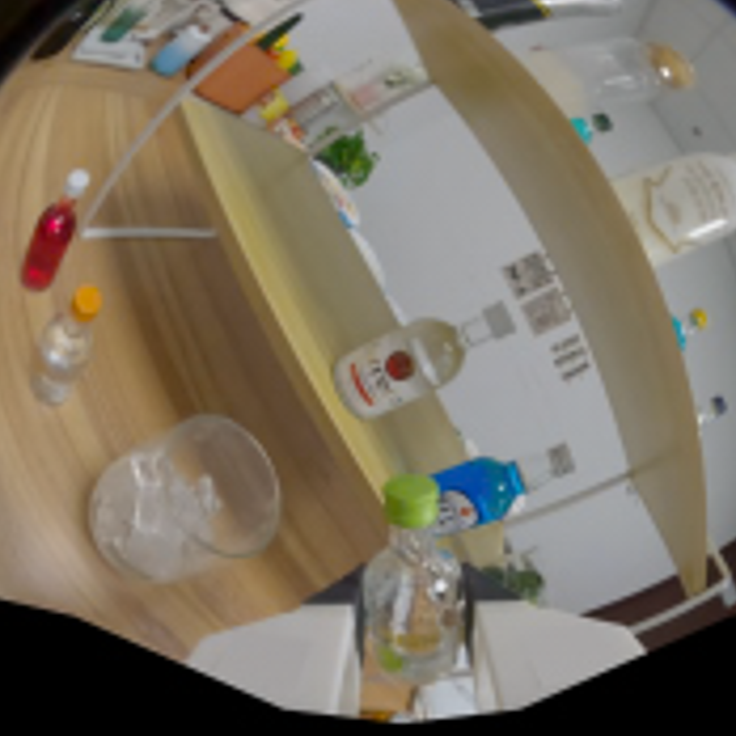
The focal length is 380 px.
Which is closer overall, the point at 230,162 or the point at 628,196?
the point at 628,196

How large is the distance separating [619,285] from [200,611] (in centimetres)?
33.6

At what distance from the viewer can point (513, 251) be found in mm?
1757

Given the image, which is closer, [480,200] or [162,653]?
[162,653]

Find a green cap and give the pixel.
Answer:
(408,501)

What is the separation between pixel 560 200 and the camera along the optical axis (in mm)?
176

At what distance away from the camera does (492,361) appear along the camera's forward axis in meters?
1.92

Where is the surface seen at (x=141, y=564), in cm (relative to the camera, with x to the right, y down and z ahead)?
(-11.3, 9.2, 13.5)

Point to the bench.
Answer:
[14,255]

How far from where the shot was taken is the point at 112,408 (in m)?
0.23

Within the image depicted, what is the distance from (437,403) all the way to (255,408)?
18.4 cm

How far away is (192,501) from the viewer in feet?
0.61

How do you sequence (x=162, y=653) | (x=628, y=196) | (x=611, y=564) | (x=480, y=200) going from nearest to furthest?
1. (x=628, y=196)
2. (x=162, y=653)
3. (x=480, y=200)
4. (x=611, y=564)

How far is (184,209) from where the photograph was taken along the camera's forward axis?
0.39 meters

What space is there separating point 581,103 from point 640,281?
0.11 meters

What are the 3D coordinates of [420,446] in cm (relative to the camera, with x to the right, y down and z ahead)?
(3.9, 5.9, 27.2)

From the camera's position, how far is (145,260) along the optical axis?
30.8 centimetres

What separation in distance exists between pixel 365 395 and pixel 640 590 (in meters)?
3.15

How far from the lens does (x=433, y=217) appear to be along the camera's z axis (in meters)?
1.84
